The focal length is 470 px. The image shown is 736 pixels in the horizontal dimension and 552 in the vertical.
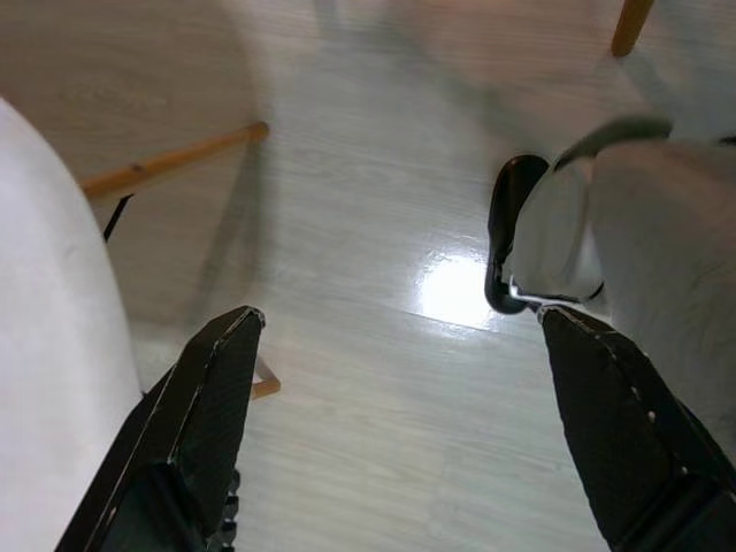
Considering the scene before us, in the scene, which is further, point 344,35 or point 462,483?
point 462,483

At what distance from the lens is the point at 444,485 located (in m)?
0.694

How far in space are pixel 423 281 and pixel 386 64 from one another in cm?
27.6

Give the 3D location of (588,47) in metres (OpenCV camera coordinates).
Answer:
(0.247, -0.260, 0.532)

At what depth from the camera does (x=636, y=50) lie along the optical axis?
1.726 ft

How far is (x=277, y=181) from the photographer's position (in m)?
0.629

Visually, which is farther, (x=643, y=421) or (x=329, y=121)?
(x=329, y=121)

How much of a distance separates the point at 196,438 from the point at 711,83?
25.60 inches

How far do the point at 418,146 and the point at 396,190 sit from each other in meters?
0.061

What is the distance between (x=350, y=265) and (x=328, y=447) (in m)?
0.292

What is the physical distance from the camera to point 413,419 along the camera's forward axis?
2.225 ft

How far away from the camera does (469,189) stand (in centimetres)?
59.1

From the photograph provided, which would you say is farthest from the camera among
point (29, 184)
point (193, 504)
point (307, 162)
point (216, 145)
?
point (307, 162)

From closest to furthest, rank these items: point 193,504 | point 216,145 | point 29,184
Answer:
1. point 193,504
2. point 29,184
3. point 216,145

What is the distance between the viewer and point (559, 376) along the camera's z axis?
0.337 ft

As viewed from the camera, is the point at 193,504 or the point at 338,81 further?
the point at 338,81

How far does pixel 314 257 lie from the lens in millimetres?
645

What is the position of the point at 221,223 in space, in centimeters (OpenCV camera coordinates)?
(-21.0, -7.2, 65.6)

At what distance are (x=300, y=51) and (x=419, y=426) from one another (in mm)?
533

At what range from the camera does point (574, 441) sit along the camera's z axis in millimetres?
93

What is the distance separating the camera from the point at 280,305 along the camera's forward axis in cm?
67.2

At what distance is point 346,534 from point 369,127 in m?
0.623

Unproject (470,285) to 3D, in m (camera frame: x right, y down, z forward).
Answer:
(0.130, 0.014, 0.618)
